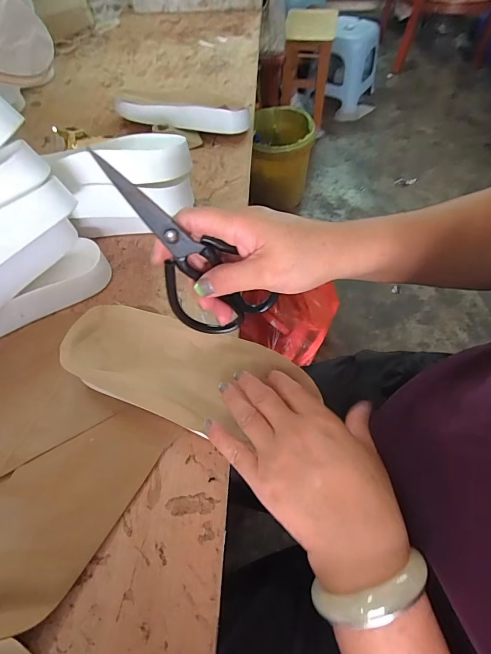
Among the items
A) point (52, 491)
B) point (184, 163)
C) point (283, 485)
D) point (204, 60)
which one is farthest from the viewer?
point (204, 60)

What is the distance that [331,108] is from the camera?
6.555 ft

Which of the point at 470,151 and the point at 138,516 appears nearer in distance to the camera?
the point at 138,516

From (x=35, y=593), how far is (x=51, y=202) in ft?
1.073

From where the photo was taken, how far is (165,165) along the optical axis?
41.7 cm

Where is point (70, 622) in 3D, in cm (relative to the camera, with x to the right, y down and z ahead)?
(-12.5, 21.2, 25.7)

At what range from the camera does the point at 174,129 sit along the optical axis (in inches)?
23.59

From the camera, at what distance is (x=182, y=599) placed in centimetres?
26.3

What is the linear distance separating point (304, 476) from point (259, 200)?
136.3cm

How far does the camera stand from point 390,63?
2282 mm

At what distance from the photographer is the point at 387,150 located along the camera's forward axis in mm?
1847

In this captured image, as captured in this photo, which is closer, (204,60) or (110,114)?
(110,114)

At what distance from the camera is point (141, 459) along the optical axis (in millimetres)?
322

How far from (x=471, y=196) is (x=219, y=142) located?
40.3 cm

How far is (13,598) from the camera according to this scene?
25.3 cm

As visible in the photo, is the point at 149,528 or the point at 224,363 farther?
the point at 224,363

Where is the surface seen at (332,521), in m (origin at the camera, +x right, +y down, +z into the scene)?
(0.053, 0.119, 0.221)

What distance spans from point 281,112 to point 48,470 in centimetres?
152.6

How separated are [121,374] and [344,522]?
221 millimetres

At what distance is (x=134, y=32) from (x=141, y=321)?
0.845m

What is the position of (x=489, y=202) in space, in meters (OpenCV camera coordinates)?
(0.206, -0.104, 0.323)

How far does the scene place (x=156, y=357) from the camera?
0.353 meters

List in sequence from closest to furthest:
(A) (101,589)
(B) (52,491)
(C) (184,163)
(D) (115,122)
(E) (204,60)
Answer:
(A) (101,589) → (B) (52,491) → (C) (184,163) → (D) (115,122) → (E) (204,60)
